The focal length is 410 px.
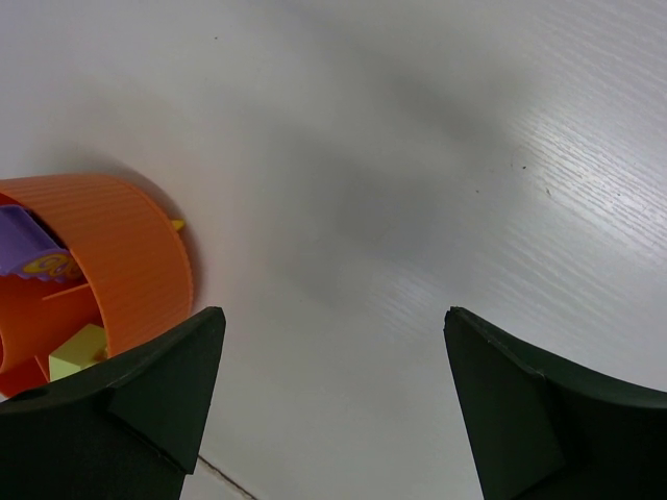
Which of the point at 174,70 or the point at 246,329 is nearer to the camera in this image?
the point at 174,70

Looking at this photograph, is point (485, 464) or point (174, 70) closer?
point (485, 464)

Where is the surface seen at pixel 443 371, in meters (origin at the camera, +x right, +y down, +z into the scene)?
(0.066, 0.075, 0.263)

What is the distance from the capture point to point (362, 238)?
0.838ft

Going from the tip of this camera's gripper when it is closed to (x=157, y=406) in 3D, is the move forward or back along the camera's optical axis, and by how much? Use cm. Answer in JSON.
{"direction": "back", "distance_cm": 5.6}

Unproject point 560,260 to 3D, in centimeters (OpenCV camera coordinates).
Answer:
(11.9, 0.3, 22.2)

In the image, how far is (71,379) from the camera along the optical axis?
84 mm

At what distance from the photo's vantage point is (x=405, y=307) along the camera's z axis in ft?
0.850

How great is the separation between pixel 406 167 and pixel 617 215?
0.111 m

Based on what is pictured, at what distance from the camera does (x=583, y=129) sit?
0.201m

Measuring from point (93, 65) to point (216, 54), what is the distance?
10.1cm

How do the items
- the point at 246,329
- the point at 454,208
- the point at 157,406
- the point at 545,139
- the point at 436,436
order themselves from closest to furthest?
1. the point at 157,406
2. the point at 545,139
3. the point at 454,208
4. the point at 436,436
5. the point at 246,329

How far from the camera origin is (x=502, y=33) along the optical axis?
0.659 feet

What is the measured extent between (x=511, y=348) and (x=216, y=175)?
0.755 ft

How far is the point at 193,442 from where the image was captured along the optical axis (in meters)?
0.115

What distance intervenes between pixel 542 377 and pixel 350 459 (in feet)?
0.870

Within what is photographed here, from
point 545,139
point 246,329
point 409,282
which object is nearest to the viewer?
point 545,139

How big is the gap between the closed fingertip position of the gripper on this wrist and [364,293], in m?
0.118

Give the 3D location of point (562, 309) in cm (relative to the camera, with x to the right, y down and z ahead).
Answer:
(12.4, 3.1, 22.8)

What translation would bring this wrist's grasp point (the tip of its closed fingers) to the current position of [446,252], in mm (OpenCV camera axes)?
(65, -23, 92)

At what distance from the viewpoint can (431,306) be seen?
25.3 centimetres

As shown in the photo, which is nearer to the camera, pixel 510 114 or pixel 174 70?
pixel 510 114

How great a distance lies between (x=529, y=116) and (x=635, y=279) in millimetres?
102

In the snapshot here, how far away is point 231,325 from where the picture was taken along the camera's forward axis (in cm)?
30.9

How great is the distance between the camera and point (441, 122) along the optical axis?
221mm

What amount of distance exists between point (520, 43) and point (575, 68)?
0.029m

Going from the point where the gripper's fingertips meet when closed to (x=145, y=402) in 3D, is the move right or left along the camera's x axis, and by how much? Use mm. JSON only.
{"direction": "left", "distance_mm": 39}
